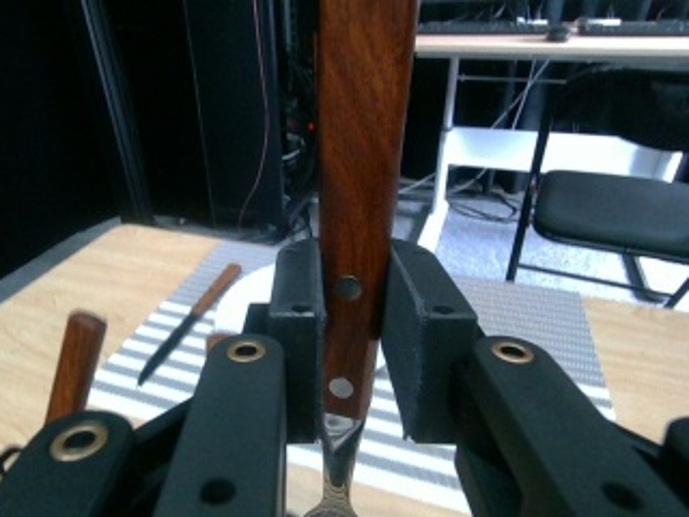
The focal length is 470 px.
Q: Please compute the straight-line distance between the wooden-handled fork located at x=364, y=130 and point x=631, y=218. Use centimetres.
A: about 119.0 centimetres
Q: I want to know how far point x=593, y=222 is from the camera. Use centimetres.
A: about 106.8 centimetres
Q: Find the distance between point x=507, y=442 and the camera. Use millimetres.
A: about 61 millimetres
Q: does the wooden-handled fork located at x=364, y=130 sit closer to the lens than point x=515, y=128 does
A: yep
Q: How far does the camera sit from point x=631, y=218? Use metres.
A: about 1.087 metres
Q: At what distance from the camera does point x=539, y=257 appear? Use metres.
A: about 1.715 metres
